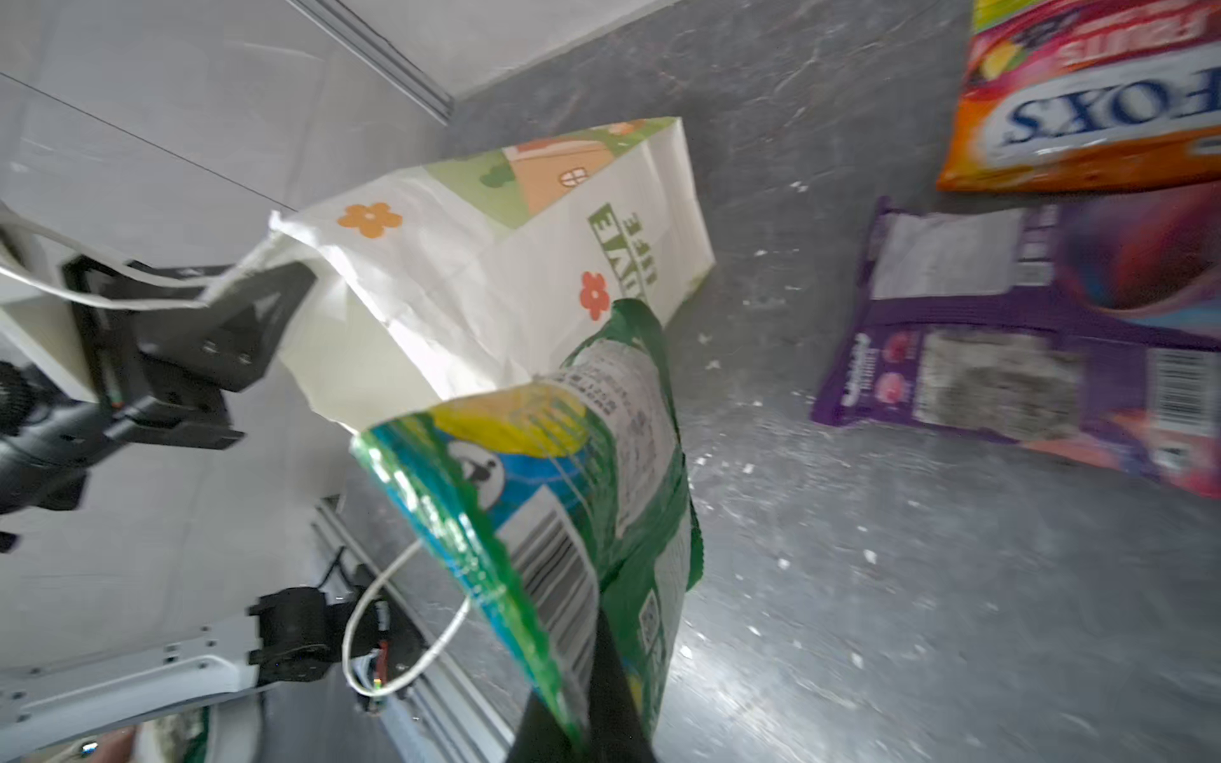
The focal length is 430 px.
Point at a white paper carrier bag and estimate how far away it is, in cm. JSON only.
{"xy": [472, 261], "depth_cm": 20.2}
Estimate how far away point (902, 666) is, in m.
0.242
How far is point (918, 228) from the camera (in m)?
0.268
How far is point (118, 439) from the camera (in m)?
0.214
